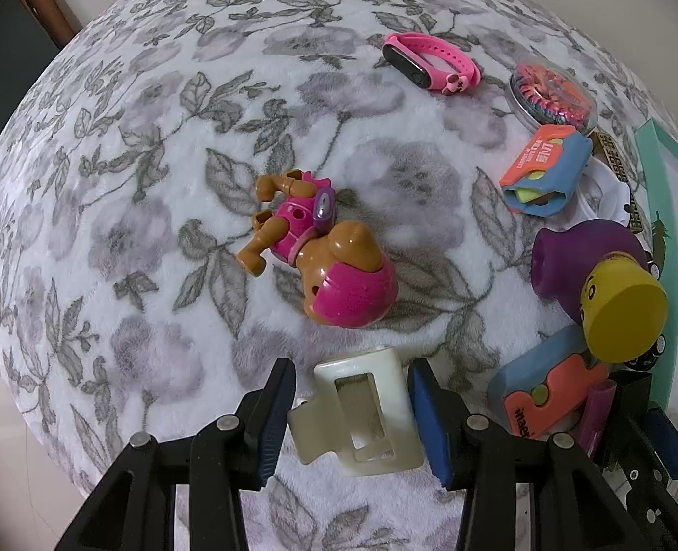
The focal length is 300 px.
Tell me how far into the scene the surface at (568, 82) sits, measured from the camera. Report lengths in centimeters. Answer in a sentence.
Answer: In this image, the depth of the surface at (568, 82) is roughly 13.4 centimeters.
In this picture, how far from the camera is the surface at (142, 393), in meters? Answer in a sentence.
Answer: Looking through the camera, the surface at (142, 393) is about 0.132 meters away.
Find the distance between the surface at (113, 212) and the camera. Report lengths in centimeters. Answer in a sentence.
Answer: The surface at (113, 212) lies at roughly 15.6 centimeters from the camera.
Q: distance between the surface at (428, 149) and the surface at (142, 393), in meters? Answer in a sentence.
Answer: In the real scene, the surface at (428, 149) and the surface at (142, 393) are separated by 0.210 meters, point to point.
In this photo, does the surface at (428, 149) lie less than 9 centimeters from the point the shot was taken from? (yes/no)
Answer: No
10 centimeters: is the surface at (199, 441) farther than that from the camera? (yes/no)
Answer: No
